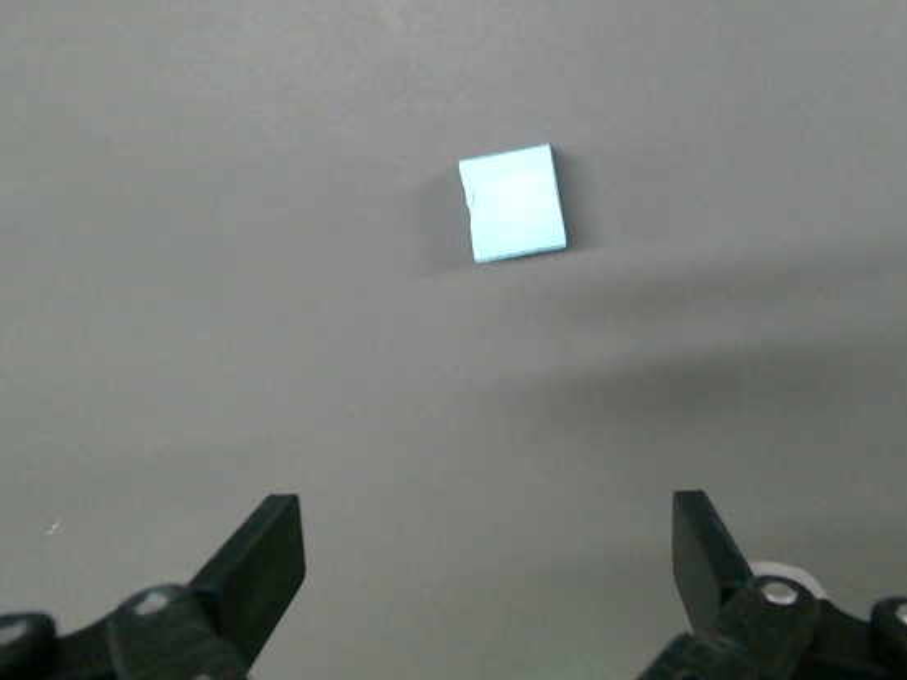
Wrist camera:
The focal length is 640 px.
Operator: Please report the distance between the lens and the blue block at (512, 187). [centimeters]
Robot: About 39.6 centimeters from the camera.
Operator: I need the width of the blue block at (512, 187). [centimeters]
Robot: Maybe 5.6 centimeters.
